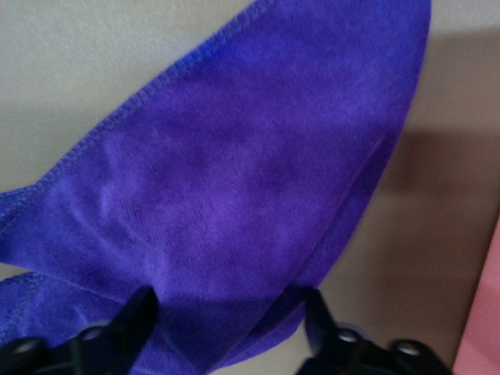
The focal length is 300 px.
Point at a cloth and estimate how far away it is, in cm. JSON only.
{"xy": [219, 191], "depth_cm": 13.3}
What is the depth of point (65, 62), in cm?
13.6
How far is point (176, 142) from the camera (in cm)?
13.4
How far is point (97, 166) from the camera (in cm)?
14.0
